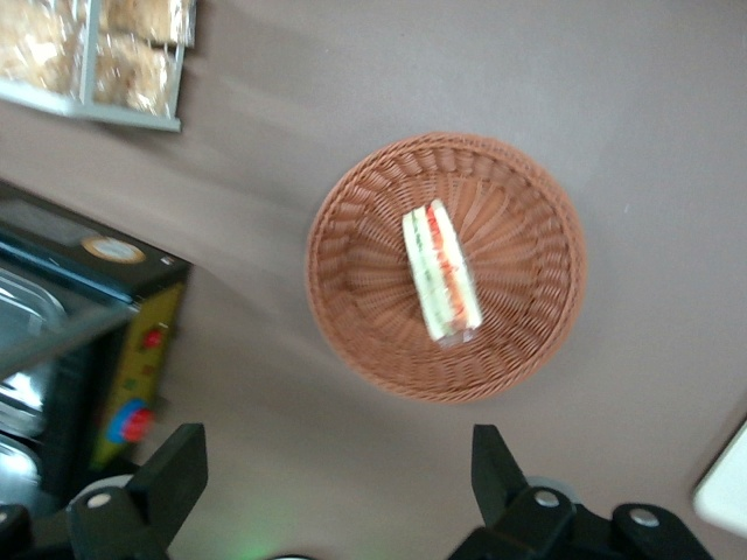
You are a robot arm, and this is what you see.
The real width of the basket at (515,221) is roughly 28.8 centimeters.
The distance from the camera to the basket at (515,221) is 49.2 centimeters.
